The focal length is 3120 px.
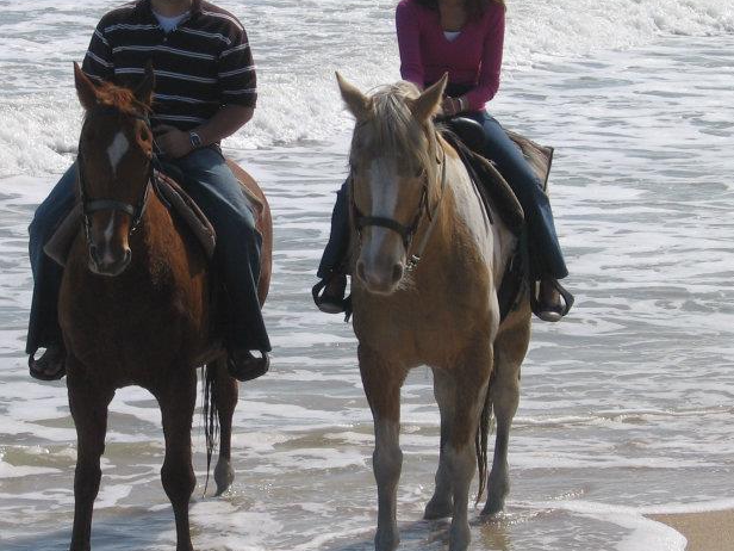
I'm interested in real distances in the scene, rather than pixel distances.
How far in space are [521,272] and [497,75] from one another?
85cm

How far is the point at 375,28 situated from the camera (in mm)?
44171

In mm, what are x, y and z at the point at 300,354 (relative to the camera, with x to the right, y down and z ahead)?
(-376, 451, 17730)

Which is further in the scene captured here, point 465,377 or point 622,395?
point 622,395

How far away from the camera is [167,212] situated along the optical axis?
37.1 ft

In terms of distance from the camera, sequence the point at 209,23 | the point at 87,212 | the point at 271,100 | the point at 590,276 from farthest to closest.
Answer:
the point at 271,100 → the point at 590,276 → the point at 209,23 → the point at 87,212

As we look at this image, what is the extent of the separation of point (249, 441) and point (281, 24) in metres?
29.6

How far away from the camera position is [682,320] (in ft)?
61.9

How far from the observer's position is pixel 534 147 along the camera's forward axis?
45.0ft

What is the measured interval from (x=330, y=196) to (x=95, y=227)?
16.1 metres

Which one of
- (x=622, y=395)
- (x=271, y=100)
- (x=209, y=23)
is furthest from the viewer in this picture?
(x=271, y=100)

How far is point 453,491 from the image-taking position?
11348 millimetres

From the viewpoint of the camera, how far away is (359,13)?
46.4 metres

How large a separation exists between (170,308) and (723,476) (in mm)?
3519

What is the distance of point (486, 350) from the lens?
11.1 metres

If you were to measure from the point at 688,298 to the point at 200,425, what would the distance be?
5055 millimetres

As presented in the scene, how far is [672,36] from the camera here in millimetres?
48174

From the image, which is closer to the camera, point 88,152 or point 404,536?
point 88,152

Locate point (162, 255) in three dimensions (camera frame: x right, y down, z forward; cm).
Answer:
(-72, -7, 1103)

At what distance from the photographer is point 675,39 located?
47.4 m

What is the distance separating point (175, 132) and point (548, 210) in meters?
1.79

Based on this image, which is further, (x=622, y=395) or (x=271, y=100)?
(x=271, y=100)

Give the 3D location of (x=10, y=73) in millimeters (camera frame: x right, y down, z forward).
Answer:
(-4120, -2332, 35951)
